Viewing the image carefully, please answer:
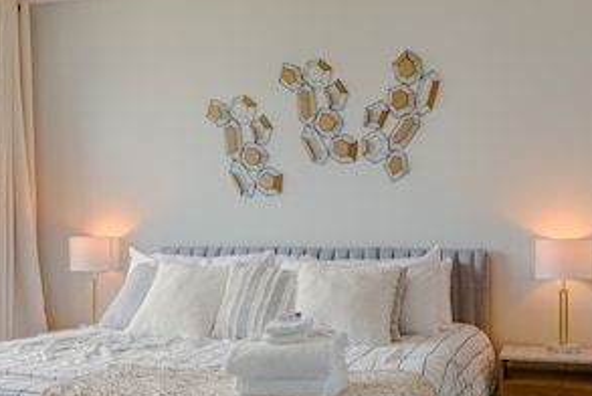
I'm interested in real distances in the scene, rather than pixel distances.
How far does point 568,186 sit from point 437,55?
1072 millimetres

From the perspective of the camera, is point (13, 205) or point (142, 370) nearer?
point (142, 370)

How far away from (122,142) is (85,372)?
2.56 meters

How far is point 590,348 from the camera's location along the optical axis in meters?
3.14

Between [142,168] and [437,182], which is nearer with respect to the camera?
[437,182]

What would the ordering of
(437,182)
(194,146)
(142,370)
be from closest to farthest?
(142,370) < (437,182) < (194,146)

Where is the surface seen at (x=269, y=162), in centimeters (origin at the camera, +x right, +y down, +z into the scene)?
(-15, -21, 403)

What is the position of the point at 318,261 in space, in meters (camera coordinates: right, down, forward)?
(0.13, 0.33, 3.23)

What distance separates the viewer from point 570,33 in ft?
11.1

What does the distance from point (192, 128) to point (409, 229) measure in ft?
5.23

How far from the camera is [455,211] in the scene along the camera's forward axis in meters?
3.55

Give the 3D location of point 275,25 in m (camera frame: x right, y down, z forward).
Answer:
(-0.10, -1.07, 4.09)

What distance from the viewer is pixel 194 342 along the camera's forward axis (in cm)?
296

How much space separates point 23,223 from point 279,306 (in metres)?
2.23

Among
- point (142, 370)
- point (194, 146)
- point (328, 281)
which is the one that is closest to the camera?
point (142, 370)

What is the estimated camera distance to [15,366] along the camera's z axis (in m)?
2.28

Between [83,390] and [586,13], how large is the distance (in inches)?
121

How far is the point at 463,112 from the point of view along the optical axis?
141 inches

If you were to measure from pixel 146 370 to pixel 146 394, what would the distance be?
0.32 m

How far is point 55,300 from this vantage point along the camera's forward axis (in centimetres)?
463

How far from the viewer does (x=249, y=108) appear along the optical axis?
13.5 feet

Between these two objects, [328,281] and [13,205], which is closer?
[328,281]

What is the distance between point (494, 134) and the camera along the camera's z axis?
3496 mm
